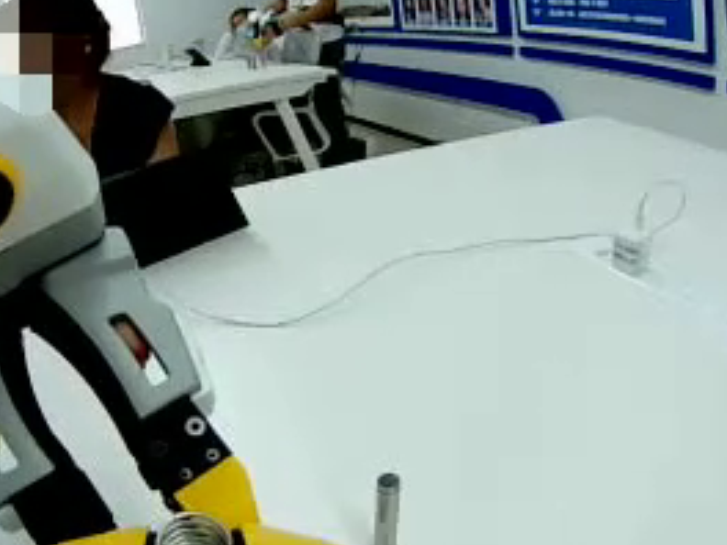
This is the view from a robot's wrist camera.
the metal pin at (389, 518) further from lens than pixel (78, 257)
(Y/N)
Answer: Y
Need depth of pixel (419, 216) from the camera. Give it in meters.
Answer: 0.719m
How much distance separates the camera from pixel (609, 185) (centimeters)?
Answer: 79.1cm
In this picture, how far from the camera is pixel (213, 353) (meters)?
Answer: 0.464m
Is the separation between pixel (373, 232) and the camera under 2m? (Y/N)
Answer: Y
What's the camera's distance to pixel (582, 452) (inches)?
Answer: 13.6in
